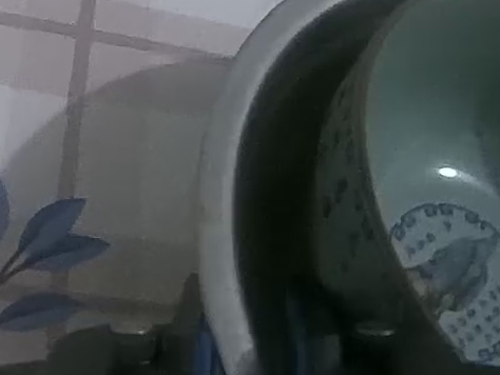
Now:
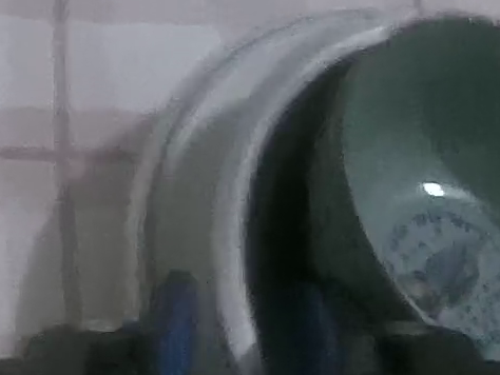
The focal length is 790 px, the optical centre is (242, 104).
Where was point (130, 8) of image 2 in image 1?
out of view
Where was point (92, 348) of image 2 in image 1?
on the gripper
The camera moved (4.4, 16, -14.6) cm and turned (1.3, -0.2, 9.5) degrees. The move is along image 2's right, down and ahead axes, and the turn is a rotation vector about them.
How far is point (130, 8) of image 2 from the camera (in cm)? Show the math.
In image 1: out of view, so can't triangulate
Depth by eye ≈ 27.9 cm
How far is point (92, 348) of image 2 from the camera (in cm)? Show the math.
In image 1: it moves with the camera, so can't triangulate
Depth by eye ≈ 9.6 cm
